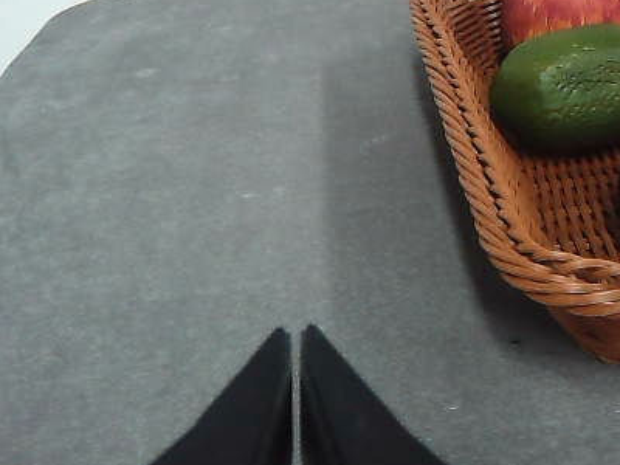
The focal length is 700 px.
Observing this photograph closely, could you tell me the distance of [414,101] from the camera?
427 millimetres

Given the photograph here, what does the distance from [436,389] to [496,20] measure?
0.260 metres

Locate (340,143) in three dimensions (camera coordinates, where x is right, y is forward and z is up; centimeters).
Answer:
(1.7, 40.1, 5.1)

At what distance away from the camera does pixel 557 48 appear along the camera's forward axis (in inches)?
12.33

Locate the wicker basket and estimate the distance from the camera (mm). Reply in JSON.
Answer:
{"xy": [520, 225], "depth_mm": 222}

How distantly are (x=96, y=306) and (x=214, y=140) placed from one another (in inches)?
5.66

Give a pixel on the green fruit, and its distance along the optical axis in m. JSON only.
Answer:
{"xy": [585, 84], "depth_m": 0.305}

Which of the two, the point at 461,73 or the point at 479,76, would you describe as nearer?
the point at 461,73

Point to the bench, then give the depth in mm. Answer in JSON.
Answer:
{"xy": [144, 210], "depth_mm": 378}

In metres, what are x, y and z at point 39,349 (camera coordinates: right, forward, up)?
(-0.116, 0.306, -0.050)

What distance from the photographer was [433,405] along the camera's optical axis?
0.251 meters

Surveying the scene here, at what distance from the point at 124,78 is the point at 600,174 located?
0.354 meters

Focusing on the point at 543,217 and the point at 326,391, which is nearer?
the point at 326,391

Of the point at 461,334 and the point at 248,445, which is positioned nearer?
the point at 248,445

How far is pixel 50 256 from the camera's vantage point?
1.178 feet

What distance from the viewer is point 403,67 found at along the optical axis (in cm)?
46.7

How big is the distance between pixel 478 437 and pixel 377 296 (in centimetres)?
7.7

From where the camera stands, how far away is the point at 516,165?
32.7cm

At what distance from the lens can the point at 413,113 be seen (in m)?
0.415

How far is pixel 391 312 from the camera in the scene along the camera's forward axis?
0.952 ft
